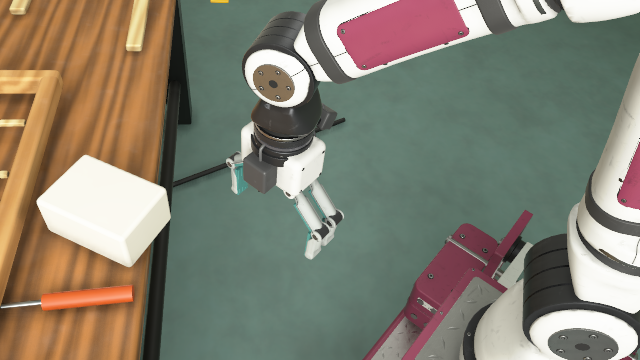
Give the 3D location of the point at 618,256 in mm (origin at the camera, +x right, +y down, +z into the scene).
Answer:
(263, 67, 495)

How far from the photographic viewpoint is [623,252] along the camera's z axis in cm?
48.9

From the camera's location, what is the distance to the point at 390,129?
95.59 inches

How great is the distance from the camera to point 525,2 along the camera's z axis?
37.3 cm

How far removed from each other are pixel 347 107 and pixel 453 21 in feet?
6.883

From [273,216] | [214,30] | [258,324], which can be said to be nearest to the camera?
[258,324]

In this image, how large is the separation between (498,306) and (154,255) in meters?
1.162

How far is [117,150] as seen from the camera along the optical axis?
116.5 centimetres

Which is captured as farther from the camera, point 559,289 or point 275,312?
point 275,312

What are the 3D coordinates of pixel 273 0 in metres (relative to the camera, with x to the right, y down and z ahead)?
(-0.249, -0.960, 3.009)

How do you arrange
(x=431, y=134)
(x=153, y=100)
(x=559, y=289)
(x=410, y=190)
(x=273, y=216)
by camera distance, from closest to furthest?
(x=559, y=289) < (x=153, y=100) < (x=273, y=216) < (x=410, y=190) < (x=431, y=134)

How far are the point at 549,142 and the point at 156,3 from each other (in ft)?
5.757

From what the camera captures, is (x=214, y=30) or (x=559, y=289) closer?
(x=559, y=289)

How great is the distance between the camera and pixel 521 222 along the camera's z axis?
1.424 meters

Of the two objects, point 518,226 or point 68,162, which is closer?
point 68,162

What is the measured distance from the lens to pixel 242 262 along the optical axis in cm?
192.4

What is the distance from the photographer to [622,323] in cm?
55.0

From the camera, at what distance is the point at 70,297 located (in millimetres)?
912

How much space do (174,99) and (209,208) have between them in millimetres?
423

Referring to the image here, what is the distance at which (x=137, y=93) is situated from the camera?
128.4 centimetres

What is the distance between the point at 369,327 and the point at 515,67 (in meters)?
1.655

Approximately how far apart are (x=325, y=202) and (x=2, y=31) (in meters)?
1.155

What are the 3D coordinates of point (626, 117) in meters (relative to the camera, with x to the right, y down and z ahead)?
(0.234, -0.048, 0.429)
